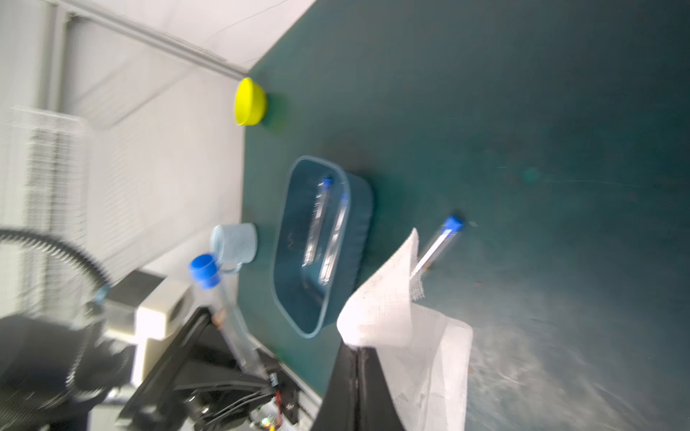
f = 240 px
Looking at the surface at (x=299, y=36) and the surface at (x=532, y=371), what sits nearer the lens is the surface at (x=532, y=371).
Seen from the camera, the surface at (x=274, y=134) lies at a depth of 61.3 centimeters.
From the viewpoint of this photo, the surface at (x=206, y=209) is 71.5 centimeters away.
